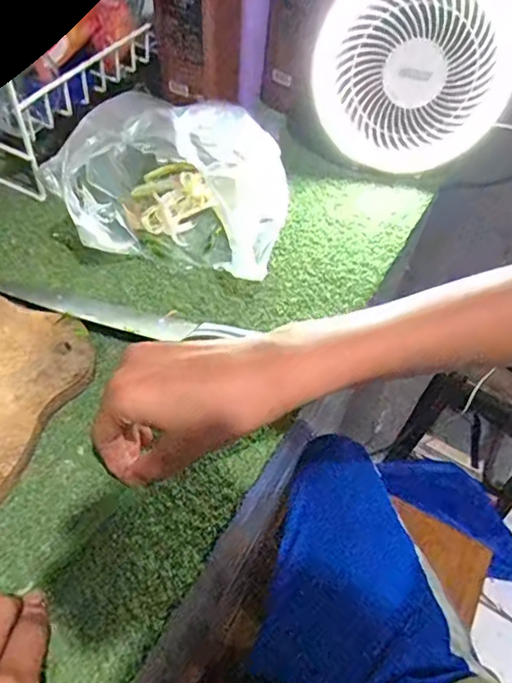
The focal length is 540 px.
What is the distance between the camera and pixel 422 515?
1134mm

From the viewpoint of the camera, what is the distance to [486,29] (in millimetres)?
496

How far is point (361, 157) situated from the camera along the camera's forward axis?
57.8 centimetres

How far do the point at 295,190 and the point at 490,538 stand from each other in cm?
110.6

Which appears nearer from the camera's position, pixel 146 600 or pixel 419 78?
pixel 146 600

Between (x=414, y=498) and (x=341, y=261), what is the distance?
98.0 centimetres

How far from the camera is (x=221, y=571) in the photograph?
0.665m

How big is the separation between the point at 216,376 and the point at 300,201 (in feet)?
1.031

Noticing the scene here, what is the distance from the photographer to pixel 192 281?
1.556 ft

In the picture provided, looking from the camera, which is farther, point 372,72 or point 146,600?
point 372,72

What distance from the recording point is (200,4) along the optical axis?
52.2cm

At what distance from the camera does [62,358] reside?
39.5 cm

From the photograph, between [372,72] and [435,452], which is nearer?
[372,72]

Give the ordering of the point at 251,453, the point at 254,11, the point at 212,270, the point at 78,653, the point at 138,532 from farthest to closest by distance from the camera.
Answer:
1. the point at 254,11
2. the point at 212,270
3. the point at 251,453
4. the point at 138,532
5. the point at 78,653

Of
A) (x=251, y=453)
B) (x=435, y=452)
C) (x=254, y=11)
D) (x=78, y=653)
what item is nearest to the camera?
(x=78, y=653)

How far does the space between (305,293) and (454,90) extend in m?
0.255

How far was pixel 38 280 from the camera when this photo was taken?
1.531ft

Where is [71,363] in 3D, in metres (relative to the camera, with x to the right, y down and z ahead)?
(-0.135, 0.016, 0.392)

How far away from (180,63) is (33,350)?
14.11 inches

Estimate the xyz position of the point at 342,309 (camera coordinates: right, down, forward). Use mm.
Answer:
(76, -28, 471)

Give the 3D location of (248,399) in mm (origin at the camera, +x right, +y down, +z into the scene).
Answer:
(-4, 31, 292)

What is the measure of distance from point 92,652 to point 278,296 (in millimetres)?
296

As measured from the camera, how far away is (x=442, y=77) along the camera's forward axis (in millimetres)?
516
